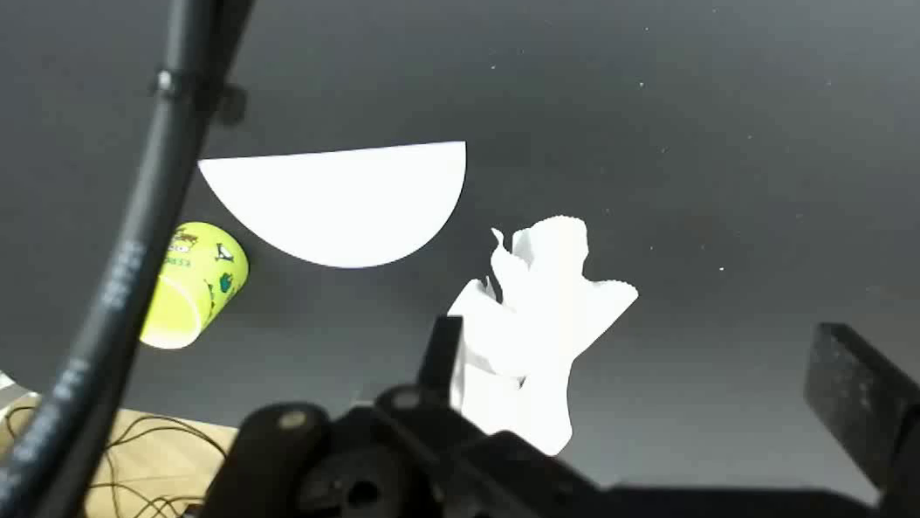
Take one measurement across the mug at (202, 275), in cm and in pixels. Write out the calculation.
Physical span ≈ 12.3 cm
Endpoints: (176, 349), (220, 228)
Span in the image = sqrt((220 - 176)^2 + (349 - 228)^2) = 129 px
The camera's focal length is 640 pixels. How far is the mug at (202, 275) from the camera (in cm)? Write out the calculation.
Distance from the camera = focal length * physical span / span in the image = 640 * 12.3 / 129 = 61.0 cm
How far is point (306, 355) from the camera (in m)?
0.716
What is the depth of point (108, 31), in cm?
54.9
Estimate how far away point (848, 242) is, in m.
0.569
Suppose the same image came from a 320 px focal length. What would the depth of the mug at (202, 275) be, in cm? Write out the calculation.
Distance from the camera = focal length * physical span / span in the image = 320 * 12.3 / 129 = 30.5 cm
